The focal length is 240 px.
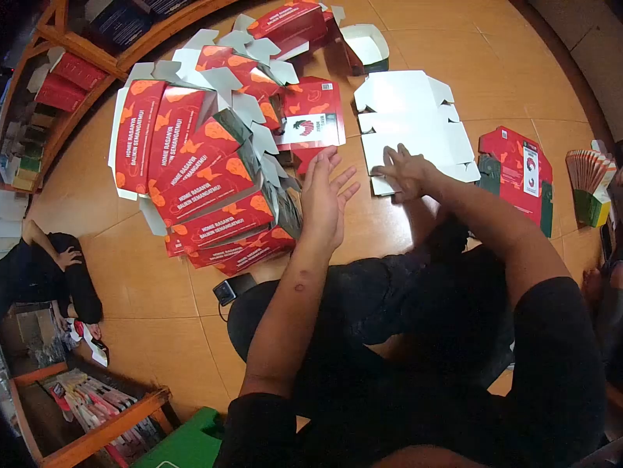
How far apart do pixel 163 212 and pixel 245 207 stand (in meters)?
0.14

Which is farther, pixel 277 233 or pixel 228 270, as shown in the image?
pixel 228 270

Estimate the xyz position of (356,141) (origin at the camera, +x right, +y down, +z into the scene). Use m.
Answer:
(0.115, -0.238, 0.579)

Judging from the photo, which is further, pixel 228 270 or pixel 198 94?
pixel 228 270

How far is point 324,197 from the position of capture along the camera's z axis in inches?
11.87

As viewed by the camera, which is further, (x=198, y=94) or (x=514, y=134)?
(x=514, y=134)

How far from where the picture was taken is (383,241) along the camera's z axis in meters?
0.56

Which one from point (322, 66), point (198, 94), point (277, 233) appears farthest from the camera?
point (322, 66)

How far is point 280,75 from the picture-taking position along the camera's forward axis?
0.43 metres

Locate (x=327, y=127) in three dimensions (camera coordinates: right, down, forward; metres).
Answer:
(0.032, -0.236, 0.495)

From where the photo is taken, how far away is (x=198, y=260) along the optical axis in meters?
0.42

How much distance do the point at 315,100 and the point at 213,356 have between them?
2.640ft

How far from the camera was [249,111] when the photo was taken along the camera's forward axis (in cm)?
36.2

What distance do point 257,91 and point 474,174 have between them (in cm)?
53.6

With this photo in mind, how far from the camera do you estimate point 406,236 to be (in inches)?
21.81

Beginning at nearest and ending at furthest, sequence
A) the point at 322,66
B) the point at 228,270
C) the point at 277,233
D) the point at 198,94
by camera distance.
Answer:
the point at 198,94 → the point at 277,233 → the point at 228,270 → the point at 322,66

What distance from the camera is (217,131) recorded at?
27.9 centimetres

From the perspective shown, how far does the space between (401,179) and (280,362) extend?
0.43 meters

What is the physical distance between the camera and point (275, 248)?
0.44 meters

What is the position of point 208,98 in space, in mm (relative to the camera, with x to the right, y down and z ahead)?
(-171, -219, 321)

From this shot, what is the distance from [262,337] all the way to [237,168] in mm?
239

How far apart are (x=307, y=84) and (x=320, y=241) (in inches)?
16.49

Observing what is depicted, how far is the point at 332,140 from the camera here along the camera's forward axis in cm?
49.7
